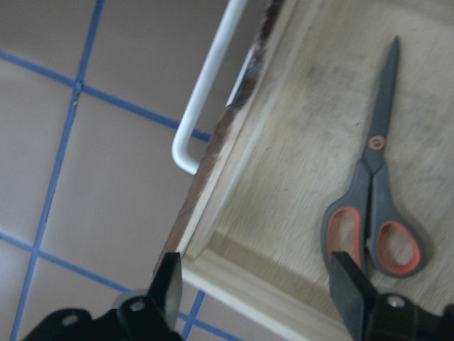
(1) I need the approach-axis distance from the fingertips to the scissors. Answer in cm.
Solution: approximately 9.4 centimetres
(2) How much should the hand move in the plane perpendicular to the gripper's axis to point right at the scissors in cm?
Solution: right: 9.4 centimetres, up: 2.5 centimetres
